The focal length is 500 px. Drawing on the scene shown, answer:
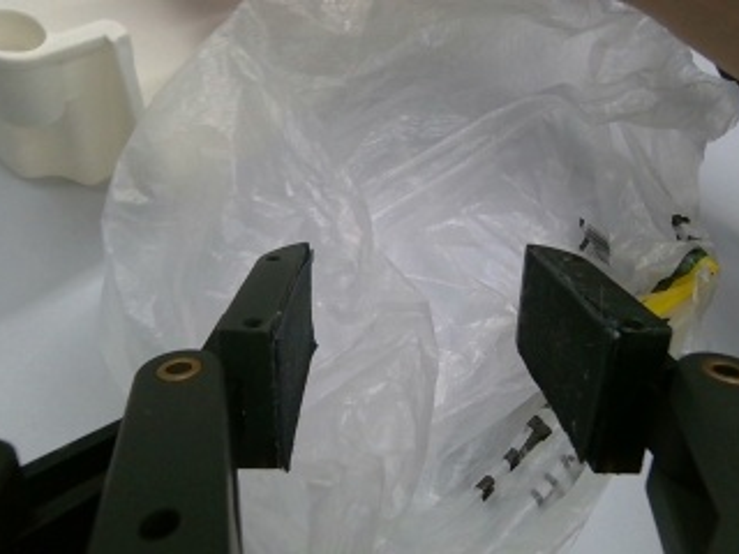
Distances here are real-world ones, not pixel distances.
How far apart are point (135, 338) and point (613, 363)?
110 mm

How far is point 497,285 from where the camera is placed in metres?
0.241

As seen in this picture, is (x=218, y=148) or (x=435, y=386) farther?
(x=435, y=386)

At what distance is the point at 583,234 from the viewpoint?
0.277 m

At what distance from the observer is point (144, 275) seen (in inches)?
5.14

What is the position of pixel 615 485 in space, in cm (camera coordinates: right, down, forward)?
(11.1, 9.4, 22.5)

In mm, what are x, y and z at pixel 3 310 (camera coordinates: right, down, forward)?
(-127, 12, 172)

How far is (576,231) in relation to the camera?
27.7 centimetres

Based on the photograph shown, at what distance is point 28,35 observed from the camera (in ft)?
0.439

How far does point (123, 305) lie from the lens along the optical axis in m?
0.127

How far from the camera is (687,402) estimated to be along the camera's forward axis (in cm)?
6.9

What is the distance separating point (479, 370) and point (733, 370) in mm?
144

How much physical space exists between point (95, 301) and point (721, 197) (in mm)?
415

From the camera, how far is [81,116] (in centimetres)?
16.2

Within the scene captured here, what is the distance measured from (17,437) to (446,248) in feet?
0.606

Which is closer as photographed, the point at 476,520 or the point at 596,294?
the point at 596,294

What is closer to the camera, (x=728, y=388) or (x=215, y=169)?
(x=728, y=388)

